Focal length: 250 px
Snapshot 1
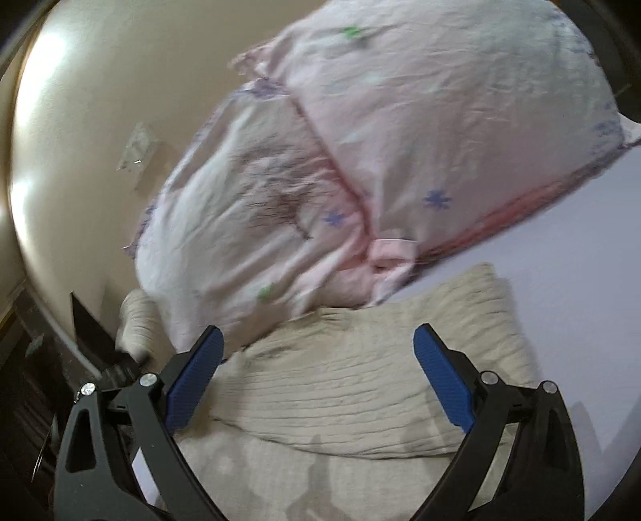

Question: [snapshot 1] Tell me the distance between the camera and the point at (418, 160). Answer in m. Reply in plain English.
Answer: The point at (418, 160) lies at roughly 0.199 m from the camera.

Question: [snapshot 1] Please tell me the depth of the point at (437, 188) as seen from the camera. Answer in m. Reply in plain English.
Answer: In camera coordinates, the point at (437, 188) has a depth of 0.206 m.

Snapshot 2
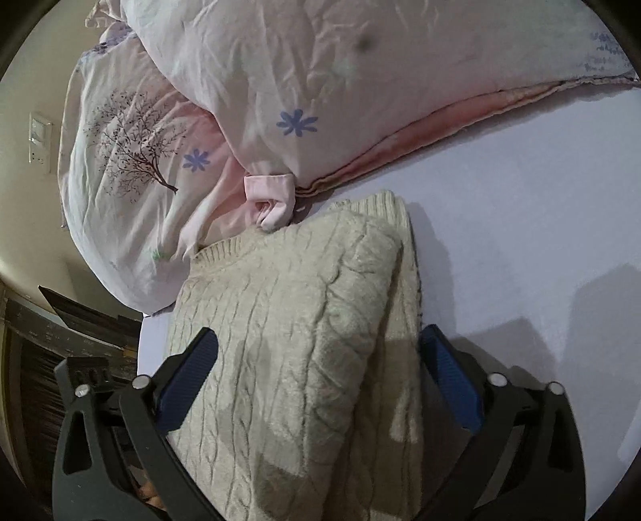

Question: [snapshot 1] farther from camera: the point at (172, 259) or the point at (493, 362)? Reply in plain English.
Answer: Between the point at (172, 259) and the point at (493, 362), the object deeper in the scene is the point at (172, 259).

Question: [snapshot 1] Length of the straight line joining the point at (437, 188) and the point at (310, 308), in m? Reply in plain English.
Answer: The distance from the point at (437, 188) to the point at (310, 308) is 0.199 m.

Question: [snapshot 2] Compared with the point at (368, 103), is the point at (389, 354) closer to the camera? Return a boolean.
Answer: True

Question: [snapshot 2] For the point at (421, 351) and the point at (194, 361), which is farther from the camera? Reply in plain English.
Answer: Between the point at (194, 361) and the point at (421, 351), the one that lies farther from the camera is the point at (421, 351).

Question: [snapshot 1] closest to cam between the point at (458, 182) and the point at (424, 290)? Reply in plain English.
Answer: When the point at (458, 182) and the point at (424, 290) are compared by distance to the camera, the closer is the point at (458, 182).

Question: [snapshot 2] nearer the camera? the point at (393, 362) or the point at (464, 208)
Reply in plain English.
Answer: Comparing the point at (393, 362) with the point at (464, 208), the nearer to the camera is the point at (393, 362).

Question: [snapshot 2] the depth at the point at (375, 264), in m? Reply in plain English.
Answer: The camera sees the point at (375, 264) at a depth of 0.114 m.

